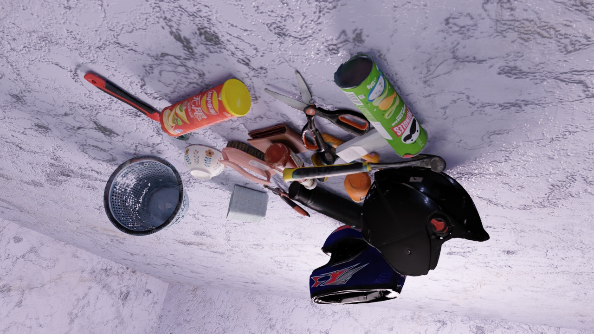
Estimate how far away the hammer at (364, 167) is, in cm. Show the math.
Opposite edges: (282, 173), (445, 161)
True size parallel to the image plane ≈ 33.9 cm
Size in pixels = √((445 - 282)² + (173 - 161)²) = 163 px
Focal length ≈ 430 px
Distance from the camera = focal length × true size / size in pixels = 430 × 33.9 / 163 = 89.4 cm
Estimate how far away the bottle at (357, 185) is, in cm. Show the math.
Opposite edges: (357, 173), (357, 202)
True size parallel to the image plane ≈ 7.6 cm
Size in pixels = 202 - 173 = 29 px
Distance from the camera = focal length × true size / size in pixels = 430 × 7.6 / 29 = 112.7 cm
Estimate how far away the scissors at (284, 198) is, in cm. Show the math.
Opposite edges: (268, 185), (309, 217)
True size parallel to the image plane ≈ 14.3 cm
Size in pixels = √((309 - 268)² + (217 - 185)²) = 52 px
Distance from the camera = focal length × true size / size in pixels = 430 × 14.3 / 52 = 118.2 cm
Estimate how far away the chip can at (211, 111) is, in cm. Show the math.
Opposite edges: (160, 123), (249, 92)
True size parallel to the image plane ≈ 19.1 cm
Size in pixels = √((249 - 160)² + (123 - 92)²) = 94 px
Distance from the camera = focal length × true size / size in pixels = 430 × 19.1 / 94 = 87.4 cm
